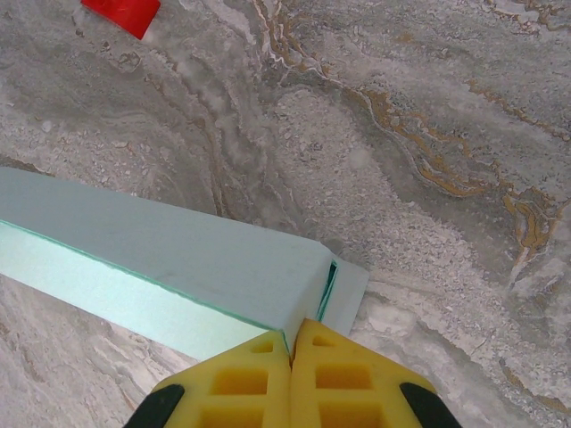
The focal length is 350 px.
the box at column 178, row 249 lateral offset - left: 0.034m
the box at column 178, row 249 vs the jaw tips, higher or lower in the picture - higher
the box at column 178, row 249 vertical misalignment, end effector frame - up: 0.016m
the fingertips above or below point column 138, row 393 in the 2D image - above
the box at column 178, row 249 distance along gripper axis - 0.024m
